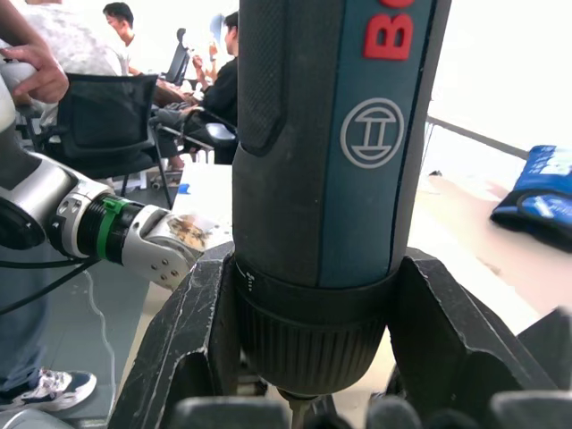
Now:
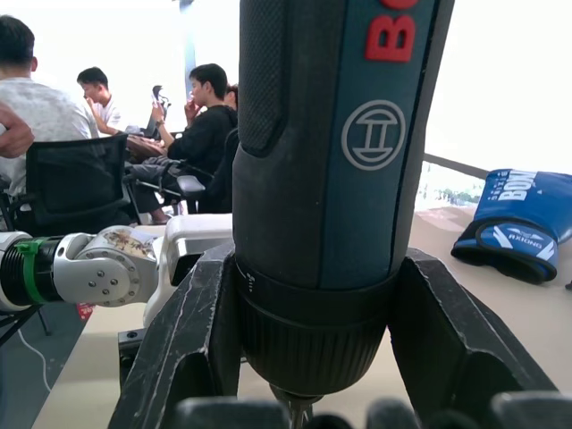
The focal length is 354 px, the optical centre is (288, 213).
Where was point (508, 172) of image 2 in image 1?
[552, 148]
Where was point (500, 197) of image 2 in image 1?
[543, 171]
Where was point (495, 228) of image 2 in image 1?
[537, 198]
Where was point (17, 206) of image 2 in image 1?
[46, 136]
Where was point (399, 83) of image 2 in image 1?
on the gripper
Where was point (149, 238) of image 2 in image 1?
hidden
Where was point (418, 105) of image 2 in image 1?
on the gripper
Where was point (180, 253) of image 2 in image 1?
hidden
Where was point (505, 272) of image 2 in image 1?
[542, 240]
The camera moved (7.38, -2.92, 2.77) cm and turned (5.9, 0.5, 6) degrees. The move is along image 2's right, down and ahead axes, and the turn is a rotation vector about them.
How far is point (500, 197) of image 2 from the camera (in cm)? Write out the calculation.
In image 1: (543, 171)
Lens distortion: small
Without the rotation = (543, 171) rotated by (-5.9, -0.5, -6) degrees = (532, 182)
Shift in x = 532 - 500 = 32 px
Pixels from centre = 532 - 288 = 244 px
Depth = (focal length * move right - pixels from centre * move ahead) / shift = (354 * 7.38 - 244 * 2.77) / 32 = (2612.52 - 675.88) / 32 = 1936.64 / 32 = 60.5 cm
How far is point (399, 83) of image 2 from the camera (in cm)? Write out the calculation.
In image 1: it moves with the camera, so can't triangulate
Estimated depth ≈ 5.8 cm
